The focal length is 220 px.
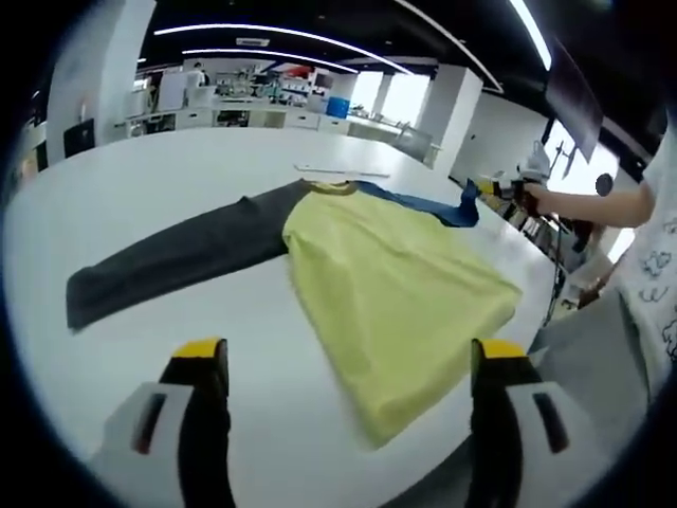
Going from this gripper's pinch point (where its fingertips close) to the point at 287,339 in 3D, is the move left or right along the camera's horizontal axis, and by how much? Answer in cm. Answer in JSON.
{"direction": "left", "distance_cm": 5.1}

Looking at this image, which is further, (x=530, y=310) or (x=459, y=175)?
(x=459, y=175)

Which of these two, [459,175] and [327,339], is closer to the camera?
[327,339]

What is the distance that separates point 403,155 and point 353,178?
0.69 m

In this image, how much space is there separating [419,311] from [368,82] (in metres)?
7.71

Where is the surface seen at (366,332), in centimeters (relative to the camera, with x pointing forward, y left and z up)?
(20.0, -1.8, -8.1)

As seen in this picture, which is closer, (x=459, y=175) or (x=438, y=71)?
(x=438, y=71)

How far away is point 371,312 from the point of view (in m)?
0.22

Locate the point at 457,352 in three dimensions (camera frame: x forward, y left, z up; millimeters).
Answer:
(202, -120, -115)

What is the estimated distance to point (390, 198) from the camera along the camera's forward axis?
490 millimetres

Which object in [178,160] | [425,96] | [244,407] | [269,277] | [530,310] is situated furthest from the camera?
[425,96]

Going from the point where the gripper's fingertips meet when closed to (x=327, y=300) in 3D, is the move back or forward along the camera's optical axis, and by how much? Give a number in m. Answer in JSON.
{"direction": "forward", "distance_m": 0.098}

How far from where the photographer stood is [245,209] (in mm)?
318

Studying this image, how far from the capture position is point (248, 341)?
166 mm

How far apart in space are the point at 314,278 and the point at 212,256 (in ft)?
0.41

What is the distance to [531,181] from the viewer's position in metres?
0.40

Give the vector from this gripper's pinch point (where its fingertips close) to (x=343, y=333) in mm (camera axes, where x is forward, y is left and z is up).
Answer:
(71, 2, -30)

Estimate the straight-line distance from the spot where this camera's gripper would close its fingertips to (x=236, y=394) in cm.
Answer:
10.1

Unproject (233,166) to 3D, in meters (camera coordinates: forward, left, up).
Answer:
(0.450, 0.269, 0.189)

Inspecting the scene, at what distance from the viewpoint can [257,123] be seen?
4084 millimetres

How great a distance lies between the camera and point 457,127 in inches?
146.54

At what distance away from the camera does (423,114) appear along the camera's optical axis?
4.00m

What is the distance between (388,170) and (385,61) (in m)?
6.12

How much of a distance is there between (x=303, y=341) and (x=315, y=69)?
7808 millimetres

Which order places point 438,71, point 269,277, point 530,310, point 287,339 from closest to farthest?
point 287,339 < point 269,277 < point 530,310 < point 438,71

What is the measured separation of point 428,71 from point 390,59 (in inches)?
44.02

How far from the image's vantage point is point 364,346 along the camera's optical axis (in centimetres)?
18.7
